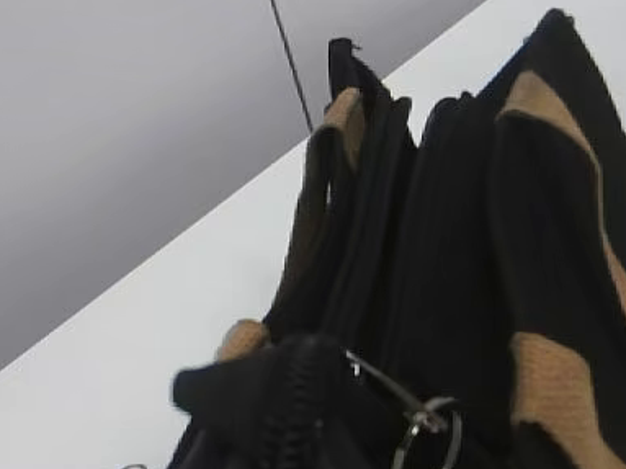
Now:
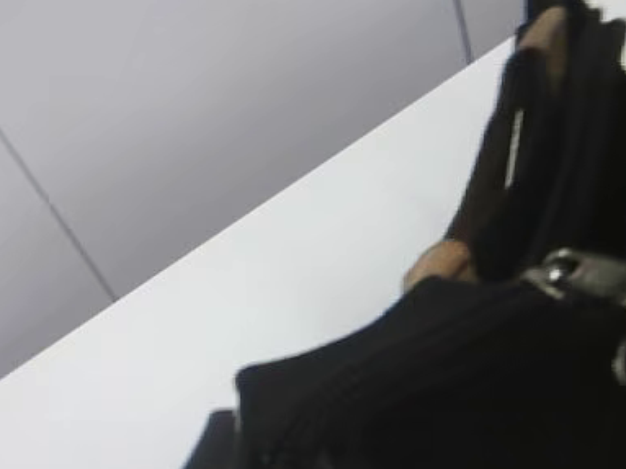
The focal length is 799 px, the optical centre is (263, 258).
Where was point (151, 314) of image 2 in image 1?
out of view
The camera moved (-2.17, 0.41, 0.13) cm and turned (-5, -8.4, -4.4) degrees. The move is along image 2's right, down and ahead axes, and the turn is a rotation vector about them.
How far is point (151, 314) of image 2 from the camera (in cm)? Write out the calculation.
In image 1: out of view, so can't triangulate
Estimated depth ≈ 49.6 cm
